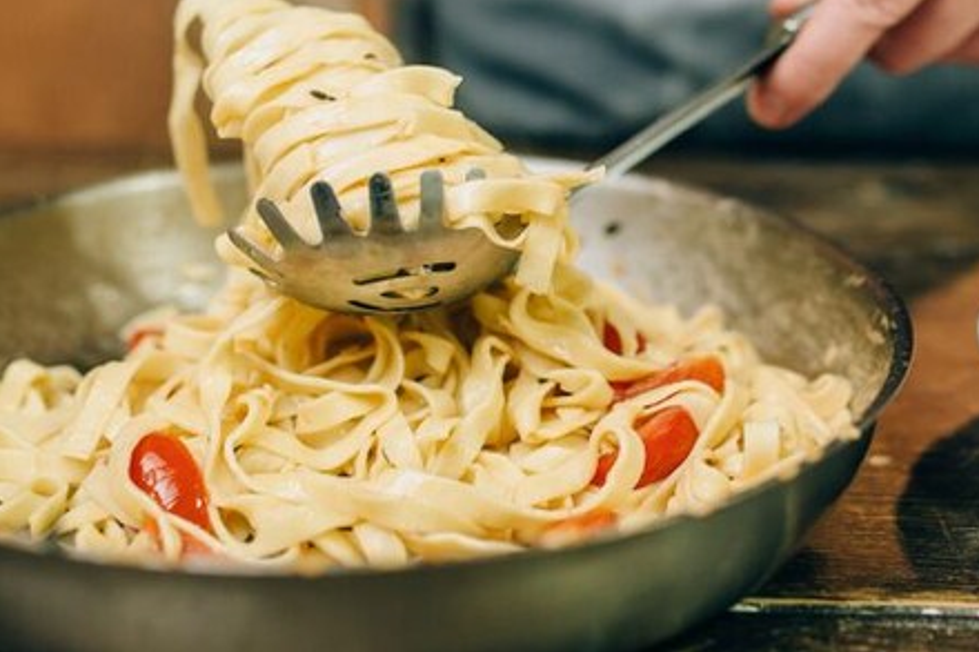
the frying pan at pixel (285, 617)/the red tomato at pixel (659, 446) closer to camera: the frying pan
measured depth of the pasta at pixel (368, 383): 70 centimeters
